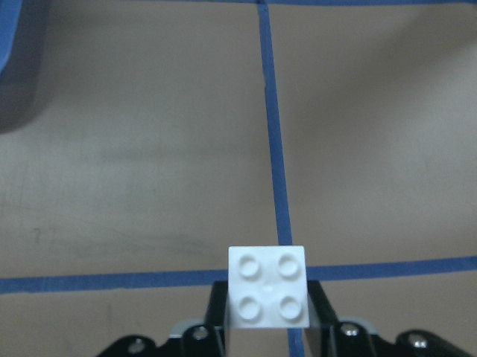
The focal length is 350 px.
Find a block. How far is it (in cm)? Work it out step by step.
Position in the image: (267, 275)
Opposite edges: (268, 246), (269, 327)
Apparent size = √((269 - 268)² + (327 - 246)²) = 81 px
True size ≈ 3.1 cm
Depth = focal length · true size / apparent size = 350 · 3.1 / 81 = 13.4 cm
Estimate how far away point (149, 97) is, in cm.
28.0
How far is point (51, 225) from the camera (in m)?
0.240
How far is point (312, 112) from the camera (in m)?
0.284
